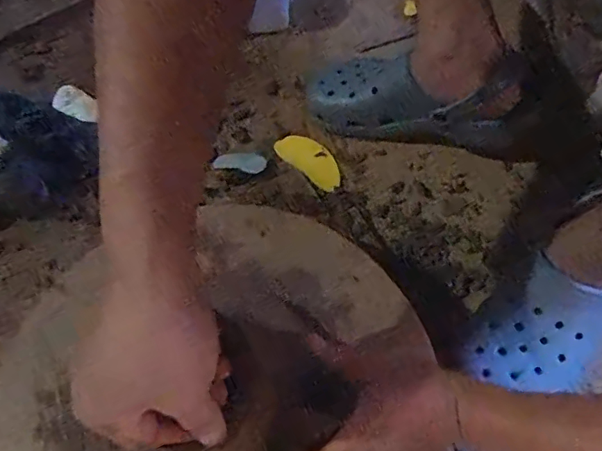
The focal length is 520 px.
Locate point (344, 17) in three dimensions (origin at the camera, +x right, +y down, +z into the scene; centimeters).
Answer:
(6.7, -32.2, 80.5)

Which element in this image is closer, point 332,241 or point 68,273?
point 332,241

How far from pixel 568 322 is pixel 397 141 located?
0.301m

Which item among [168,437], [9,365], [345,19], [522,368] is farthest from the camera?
[345,19]

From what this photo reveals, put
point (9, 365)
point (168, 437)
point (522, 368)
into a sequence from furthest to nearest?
1. point (9, 365)
2. point (522, 368)
3. point (168, 437)

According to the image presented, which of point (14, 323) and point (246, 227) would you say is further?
point (14, 323)

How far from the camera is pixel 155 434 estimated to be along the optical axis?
31.3 centimetres

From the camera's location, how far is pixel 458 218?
0.638m

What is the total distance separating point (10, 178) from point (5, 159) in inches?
0.95

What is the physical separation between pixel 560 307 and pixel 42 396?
0.500 meters

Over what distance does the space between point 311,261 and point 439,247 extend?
0.173 metres

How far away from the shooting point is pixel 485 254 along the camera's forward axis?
607mm

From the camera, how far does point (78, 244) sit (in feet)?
2.185

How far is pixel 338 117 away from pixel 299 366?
336 mm

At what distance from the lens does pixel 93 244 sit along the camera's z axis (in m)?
0.666

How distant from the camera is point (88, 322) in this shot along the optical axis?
64.6 centimetres

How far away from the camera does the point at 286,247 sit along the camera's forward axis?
0.538 meters

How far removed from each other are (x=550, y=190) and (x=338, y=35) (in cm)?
38.1

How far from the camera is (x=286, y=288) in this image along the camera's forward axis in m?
0.509

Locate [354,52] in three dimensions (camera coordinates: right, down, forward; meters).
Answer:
(0.078, -0.252, 0.757)

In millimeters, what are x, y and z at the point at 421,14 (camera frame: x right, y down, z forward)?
(127, -222, 549)

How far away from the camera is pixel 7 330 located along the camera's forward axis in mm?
622
